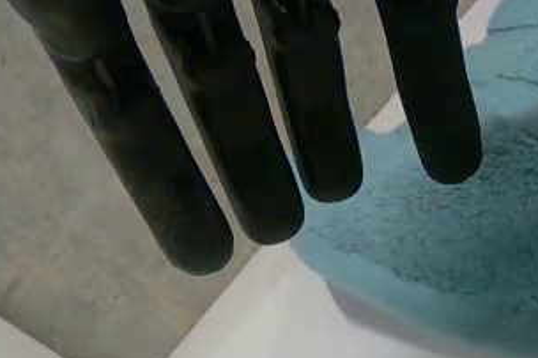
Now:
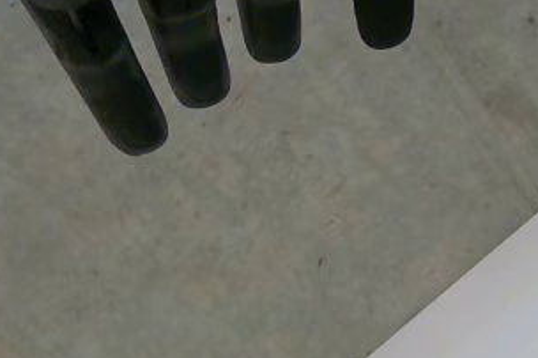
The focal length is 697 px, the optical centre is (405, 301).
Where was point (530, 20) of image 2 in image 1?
out of view
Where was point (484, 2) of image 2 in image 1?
out of view
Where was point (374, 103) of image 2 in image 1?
out of view
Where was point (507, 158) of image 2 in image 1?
out of view
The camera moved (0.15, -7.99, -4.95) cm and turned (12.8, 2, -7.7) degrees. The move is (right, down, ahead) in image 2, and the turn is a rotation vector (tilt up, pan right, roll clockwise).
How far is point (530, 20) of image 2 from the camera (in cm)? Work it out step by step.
In image 1: out of view, so can't triangulate
Estimated depth: about 67.3 cm
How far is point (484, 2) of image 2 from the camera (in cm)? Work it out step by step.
In image 1: out of view, so can't triangulate
Estimated depth: about 66.1 cm
